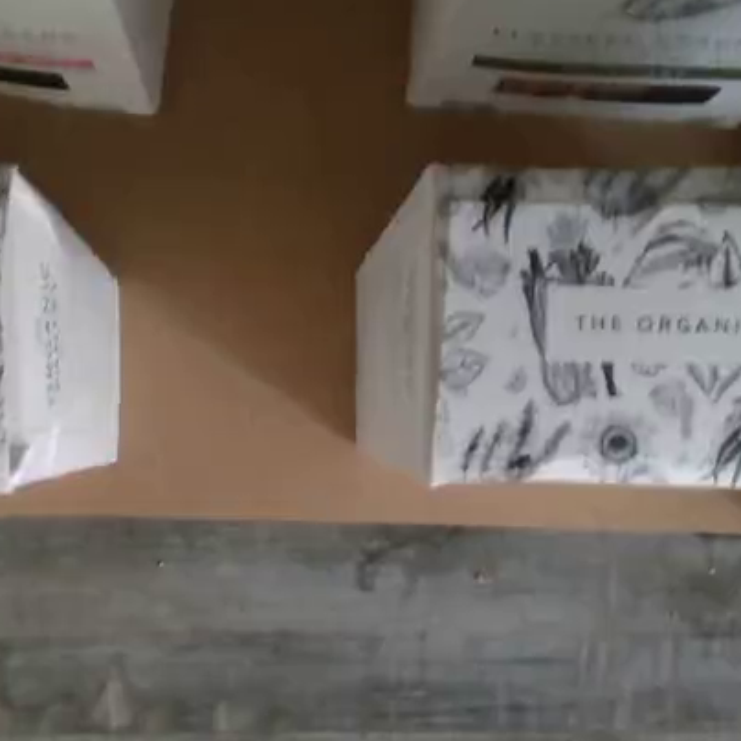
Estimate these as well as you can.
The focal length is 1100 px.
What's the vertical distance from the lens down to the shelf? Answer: 0.397 m
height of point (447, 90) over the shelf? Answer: 0.023 m
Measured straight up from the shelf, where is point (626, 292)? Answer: 0.186 m
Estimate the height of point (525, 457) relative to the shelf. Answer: 0.185 m
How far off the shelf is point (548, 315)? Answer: 0.186 m
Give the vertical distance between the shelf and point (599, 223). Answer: 0.185 m
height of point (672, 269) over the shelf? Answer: 0.186 m
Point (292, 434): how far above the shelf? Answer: 0.000 m
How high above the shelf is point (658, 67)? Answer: 0.059 m
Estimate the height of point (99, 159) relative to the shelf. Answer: 0.000 m
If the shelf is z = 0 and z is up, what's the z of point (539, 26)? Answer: 0.084 m
